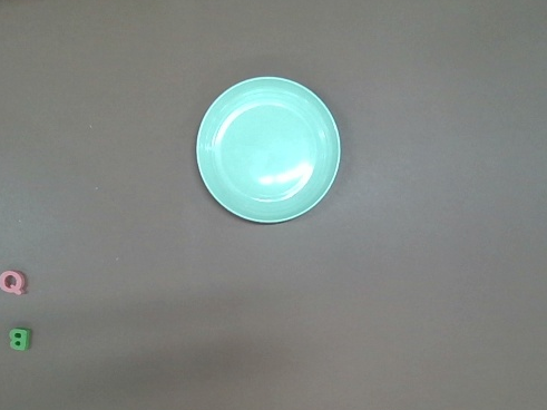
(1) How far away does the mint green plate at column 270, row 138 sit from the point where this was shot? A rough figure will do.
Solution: 61 cm
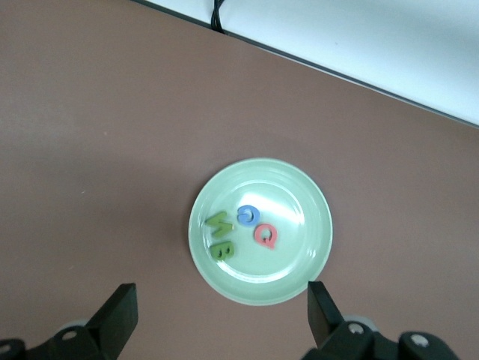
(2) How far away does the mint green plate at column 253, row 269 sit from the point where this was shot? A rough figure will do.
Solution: 41 cm
